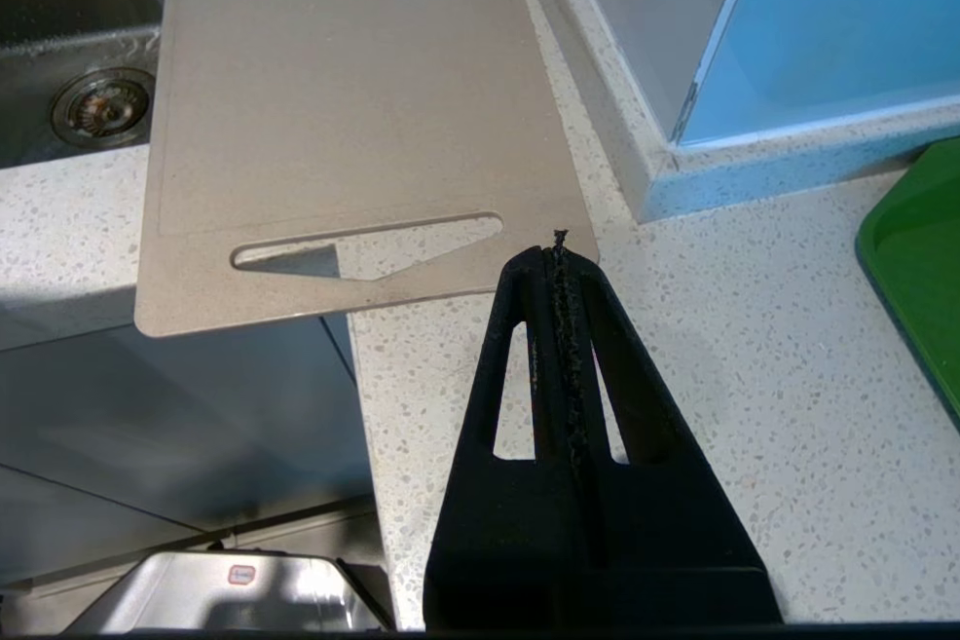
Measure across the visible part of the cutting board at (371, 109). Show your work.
True span ~ 23.6 cm
Edge pixels: (151, 139), (550, 85)
Span in the image = sqrt((550 - 151)**2 + (139 - 85)**2) = 403 px
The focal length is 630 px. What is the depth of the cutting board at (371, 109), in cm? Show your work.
Depth = focal length * true span / span in the image = 630 * 23.6 / 403 = 36.9 cm
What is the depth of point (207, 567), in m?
0.761
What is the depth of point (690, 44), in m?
0.257
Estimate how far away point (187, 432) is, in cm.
53.1
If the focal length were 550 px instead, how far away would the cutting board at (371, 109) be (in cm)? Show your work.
Depth = focal length * true span / span in the image = 550 * 23.6 / 403 = 32.2 cm
